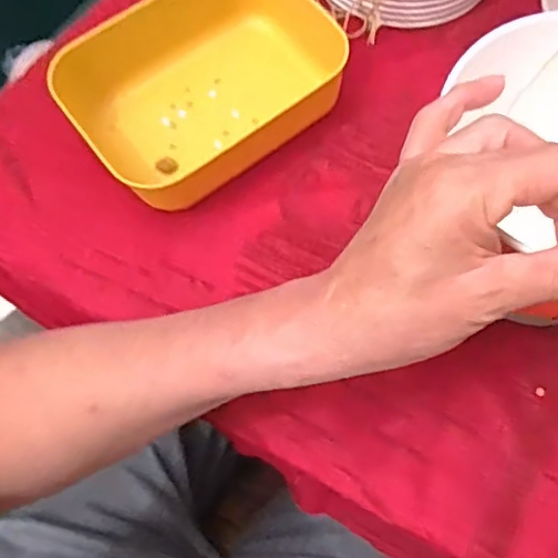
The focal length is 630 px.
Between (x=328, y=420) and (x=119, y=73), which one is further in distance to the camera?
(x=119, y=73)

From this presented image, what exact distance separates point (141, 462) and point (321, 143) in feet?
1.261

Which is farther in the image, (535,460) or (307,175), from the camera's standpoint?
(307,175)

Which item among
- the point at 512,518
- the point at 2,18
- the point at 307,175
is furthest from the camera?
the point at 2,18

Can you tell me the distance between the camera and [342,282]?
11.30 inches

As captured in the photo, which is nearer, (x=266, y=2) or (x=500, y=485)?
(x=500, y=485)

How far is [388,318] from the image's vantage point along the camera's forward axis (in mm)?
275

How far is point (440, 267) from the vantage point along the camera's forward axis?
26.3 cm

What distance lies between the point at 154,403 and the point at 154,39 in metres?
0.299

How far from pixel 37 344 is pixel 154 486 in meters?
0.331

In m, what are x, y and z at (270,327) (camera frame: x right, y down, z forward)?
(-0.002, 0.023, 0.299)

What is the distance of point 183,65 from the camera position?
0.509 m

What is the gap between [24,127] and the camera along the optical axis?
1.614 ft

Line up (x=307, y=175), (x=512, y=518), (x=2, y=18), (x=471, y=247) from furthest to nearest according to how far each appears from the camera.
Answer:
(x=2, y=18)
(x=307, y=175)
(x=512, y=518)
(x=471, y=247)

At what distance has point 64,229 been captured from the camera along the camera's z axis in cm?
47.2

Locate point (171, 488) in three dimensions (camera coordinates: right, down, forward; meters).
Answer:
(-0.106, 0.213, 0.663)

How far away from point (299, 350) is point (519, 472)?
0.644 feet

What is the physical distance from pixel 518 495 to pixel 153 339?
0.801 ft

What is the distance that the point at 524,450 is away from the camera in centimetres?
39.2

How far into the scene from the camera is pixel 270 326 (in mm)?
300

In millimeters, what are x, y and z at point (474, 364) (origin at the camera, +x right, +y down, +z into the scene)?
(132, 57, 409)

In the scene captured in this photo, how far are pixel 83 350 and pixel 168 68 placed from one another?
264 millimetres

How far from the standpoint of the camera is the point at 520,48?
0.354 metres
